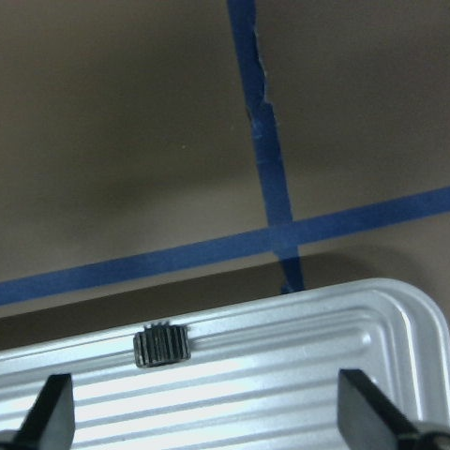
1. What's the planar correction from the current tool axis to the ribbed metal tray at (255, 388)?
2.4 cm right, 1.4 cm down
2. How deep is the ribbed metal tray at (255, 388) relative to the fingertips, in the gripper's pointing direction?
2.3 cm
